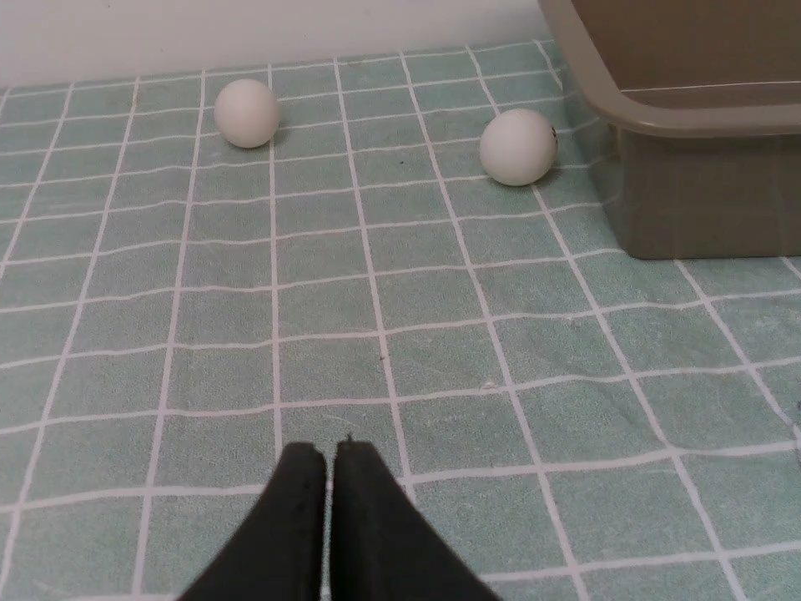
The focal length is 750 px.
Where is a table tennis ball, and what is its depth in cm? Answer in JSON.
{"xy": [518, 143], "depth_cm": 40.0}
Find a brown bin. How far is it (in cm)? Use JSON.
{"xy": [703, 78], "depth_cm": 47.5}
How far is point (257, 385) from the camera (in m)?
0.317
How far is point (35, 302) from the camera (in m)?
0.366
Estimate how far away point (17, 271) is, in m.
0.386
